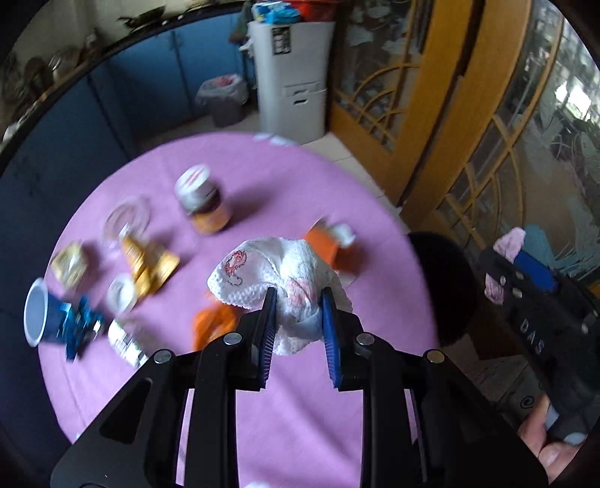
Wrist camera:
How far is point (341, 145) located from point (342, 322)? [centimeters]
126.2 cm.
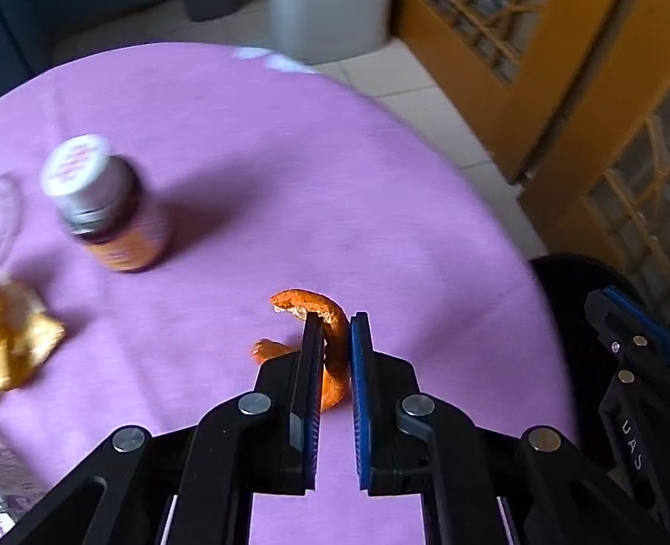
How far is point (291, 417) located from point (619, 336)? [centimeters]
14.3 cm.
